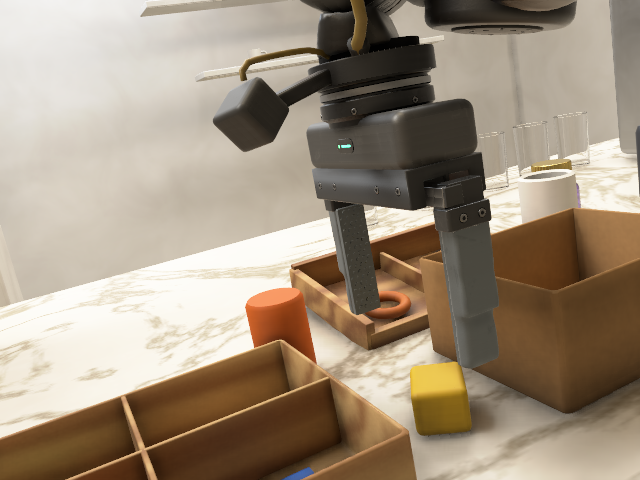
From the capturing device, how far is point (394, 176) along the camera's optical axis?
291mm

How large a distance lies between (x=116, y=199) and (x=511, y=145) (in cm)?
292.6

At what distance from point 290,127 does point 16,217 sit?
1661 mm

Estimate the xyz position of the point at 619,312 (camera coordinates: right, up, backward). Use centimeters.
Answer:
(17.5, -4.2, -34.6)

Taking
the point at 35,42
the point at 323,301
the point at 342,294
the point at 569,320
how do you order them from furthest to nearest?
1. the point at 35,42
2. the point at 342,294
3. the point at 323,301
4. the point at 569,320

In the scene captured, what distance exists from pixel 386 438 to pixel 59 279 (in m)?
3.34

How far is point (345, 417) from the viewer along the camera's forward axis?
1.099 feet

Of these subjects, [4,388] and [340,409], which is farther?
[4,388]

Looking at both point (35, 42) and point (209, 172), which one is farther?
point (209, 172)

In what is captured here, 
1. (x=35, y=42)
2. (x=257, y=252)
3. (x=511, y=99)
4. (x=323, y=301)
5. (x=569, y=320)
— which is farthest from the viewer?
(x=511, y=99)

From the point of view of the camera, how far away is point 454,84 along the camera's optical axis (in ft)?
14.00

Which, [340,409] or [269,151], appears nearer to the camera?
[340,409]

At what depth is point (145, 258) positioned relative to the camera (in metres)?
3.47

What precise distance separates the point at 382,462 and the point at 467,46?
440.1 cm

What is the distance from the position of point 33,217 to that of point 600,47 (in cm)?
356.2

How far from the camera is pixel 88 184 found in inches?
129.61

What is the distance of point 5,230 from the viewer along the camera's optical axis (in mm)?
3143

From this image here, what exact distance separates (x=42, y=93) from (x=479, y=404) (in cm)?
330.3

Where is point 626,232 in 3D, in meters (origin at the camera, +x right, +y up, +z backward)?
(0.235, 0.006, -0.456)

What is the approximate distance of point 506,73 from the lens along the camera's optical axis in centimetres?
445.7

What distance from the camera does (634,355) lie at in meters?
0.36

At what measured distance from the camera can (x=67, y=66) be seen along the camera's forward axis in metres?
3.18

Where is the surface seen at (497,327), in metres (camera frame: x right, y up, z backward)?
(0.112, -0.055, -0.374)
